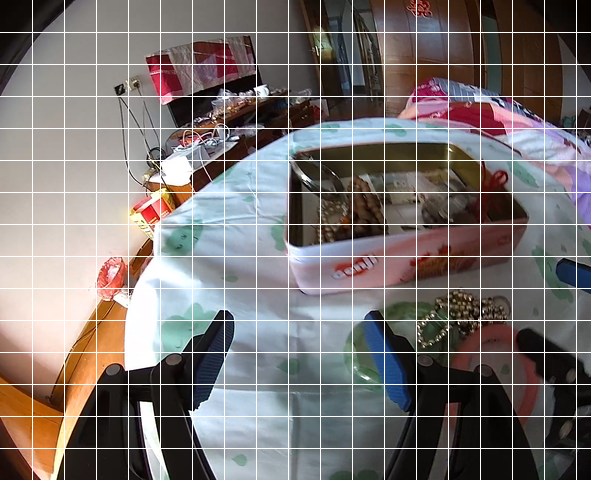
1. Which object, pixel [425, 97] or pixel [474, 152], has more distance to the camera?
Pixel [425, 97]
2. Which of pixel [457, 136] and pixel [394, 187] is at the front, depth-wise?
Pixel [394, 187]
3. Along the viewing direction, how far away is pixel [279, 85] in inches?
71.7 inches
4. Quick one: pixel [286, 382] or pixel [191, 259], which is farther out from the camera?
Pixel [191, 259]
